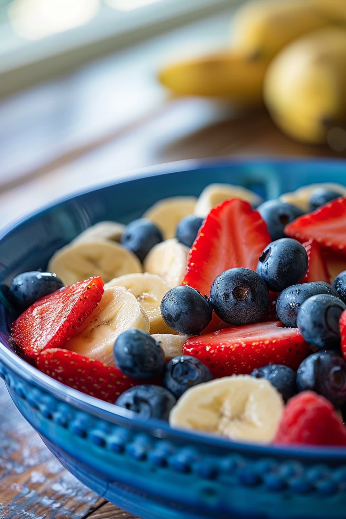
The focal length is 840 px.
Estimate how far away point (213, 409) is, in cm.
21.9
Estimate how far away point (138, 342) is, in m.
0.232
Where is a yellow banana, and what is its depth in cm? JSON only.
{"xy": [218, 76], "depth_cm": 54.9}
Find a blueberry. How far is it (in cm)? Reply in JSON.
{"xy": [298, 298], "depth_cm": 25.1}
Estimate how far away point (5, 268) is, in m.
0.296
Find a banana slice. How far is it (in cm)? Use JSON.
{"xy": [231, 409], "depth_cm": 21.8}
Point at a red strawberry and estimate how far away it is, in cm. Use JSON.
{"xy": [248, 347], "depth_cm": 24.2}
